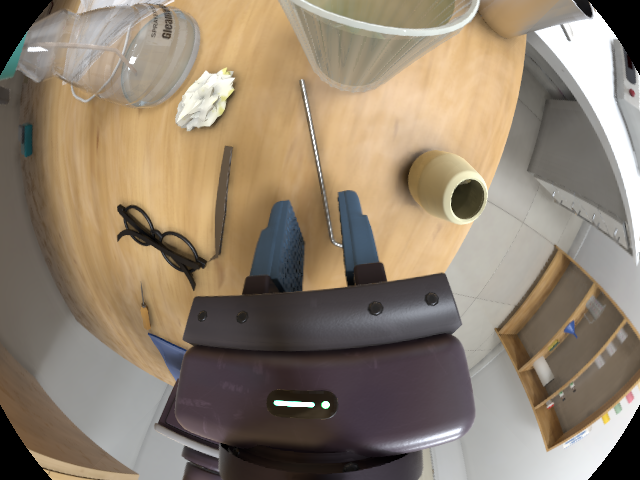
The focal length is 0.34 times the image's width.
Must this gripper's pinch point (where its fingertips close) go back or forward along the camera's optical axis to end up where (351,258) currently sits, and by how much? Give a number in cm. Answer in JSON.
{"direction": "back", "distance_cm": 4.7}

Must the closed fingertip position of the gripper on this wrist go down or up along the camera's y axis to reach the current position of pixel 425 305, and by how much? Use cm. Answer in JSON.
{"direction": "down", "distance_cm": 3.2}

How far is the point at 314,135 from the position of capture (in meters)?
0.148

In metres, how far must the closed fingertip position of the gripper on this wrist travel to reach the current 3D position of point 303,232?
0.061

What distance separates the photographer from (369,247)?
0.277 ft

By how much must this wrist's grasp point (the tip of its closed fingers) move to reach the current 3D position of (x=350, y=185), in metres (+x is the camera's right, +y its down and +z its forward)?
(0.025, -0.031, 0.037)

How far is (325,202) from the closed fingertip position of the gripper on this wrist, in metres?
0.045

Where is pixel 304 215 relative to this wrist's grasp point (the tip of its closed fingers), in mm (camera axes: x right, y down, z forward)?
(-13, -9, 52)

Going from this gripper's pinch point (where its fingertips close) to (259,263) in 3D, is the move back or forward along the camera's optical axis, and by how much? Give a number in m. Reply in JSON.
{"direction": "back", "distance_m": 0.041}

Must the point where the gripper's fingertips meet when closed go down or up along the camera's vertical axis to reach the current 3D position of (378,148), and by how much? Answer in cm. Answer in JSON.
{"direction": "up", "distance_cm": 5.8}

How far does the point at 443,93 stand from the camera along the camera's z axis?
12.4 centimetres

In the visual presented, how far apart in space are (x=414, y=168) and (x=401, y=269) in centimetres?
10.3

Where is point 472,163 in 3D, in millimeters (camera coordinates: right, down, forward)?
(133, -67, 148)

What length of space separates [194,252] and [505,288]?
1.795m

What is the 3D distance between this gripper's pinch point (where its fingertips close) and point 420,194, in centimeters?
7.1

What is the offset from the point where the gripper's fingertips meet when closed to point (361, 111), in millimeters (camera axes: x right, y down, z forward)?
(31, -83, 9)

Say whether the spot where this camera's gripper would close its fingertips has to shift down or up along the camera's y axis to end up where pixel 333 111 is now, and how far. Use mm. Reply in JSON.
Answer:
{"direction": "up", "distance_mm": 83}

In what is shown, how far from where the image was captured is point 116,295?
277mm

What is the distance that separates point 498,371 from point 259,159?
257.1cm

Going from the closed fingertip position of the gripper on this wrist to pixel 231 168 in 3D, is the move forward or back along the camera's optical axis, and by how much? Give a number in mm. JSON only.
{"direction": "forward", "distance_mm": 35}
